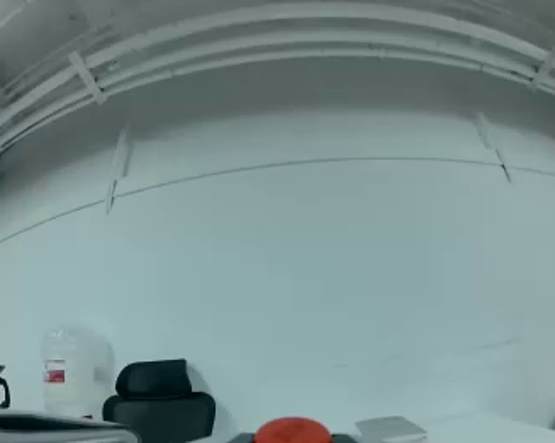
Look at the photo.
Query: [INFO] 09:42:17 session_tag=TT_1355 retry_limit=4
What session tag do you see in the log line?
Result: It's TT_1355.
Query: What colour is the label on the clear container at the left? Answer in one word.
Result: Red
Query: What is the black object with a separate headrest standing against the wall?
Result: It is an office chair.
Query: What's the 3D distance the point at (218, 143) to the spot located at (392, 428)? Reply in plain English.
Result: Approximately 1.660 m.
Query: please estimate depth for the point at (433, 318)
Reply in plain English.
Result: 0.957 m, roughly.
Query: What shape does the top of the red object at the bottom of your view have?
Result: It has a rounded, oval-looking top.
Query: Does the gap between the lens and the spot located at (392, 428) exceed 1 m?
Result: no
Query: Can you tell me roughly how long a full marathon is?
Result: A full marathon is about 42.2 kilometres long.
